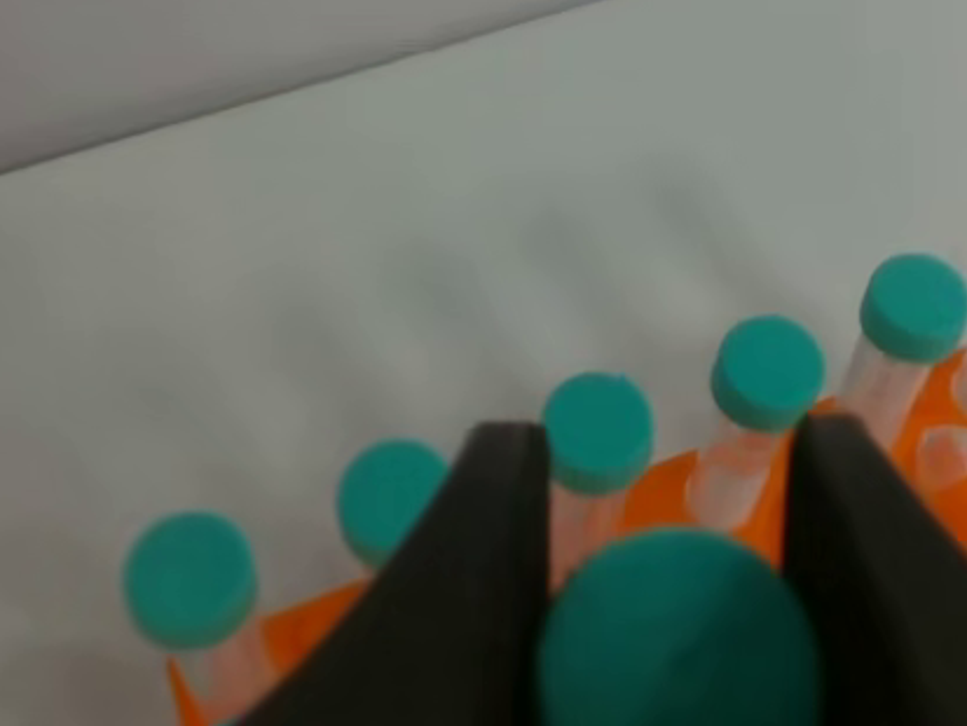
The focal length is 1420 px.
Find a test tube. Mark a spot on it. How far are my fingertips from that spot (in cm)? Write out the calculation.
Where the fingertips would meet: at (672, 516), depth ≈ 12.4 cm
Test tube: at (680, 654), depth ≈ 9.4 cm
Ahead = object depth − fingertip depth = 9.4 − 12.4 = -3.0 cm
Right of the fingertips ≈ 0.0 cm
Down from the fingertips ≈ 0.2 cm
Total distance = √(ahead² + right² + down²) = √((-3.0)² + 0.0² + 0.2²) = 3.0 cm
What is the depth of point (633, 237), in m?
0.369
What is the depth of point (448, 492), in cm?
10.5
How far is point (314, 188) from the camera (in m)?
0.371
